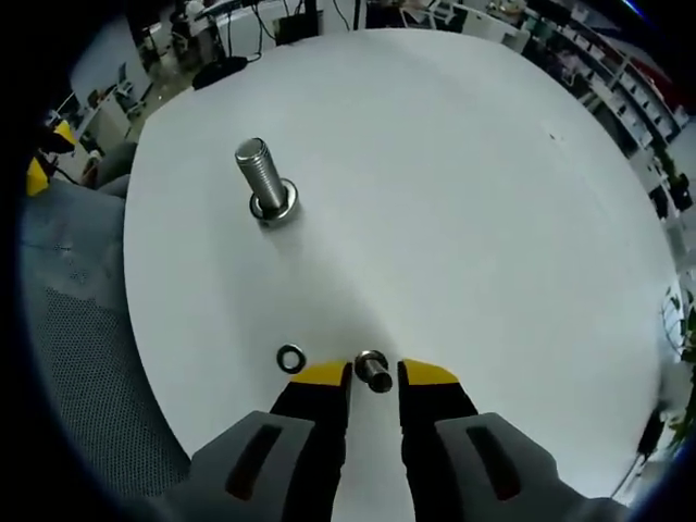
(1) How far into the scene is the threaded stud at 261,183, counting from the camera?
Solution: From where the picture was taken, the threaded stud at 261,183 is about 0.122m away.
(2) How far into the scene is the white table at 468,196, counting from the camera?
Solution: From where the picture was taken, the white table at 468,196 is about 0.179m away.
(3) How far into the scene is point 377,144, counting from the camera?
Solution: From where the picture was taken, point 377,144 is about 0.193m away.
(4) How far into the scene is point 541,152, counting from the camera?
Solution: From where the picture was taken, point 541,152 is about 0.218m away.
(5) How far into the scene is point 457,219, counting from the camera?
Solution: From where the picture was taken, point 457,219 is about 0.171m away.
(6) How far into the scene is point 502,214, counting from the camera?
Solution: From where the picture was taken, point 502,214 is about 0.176m away.
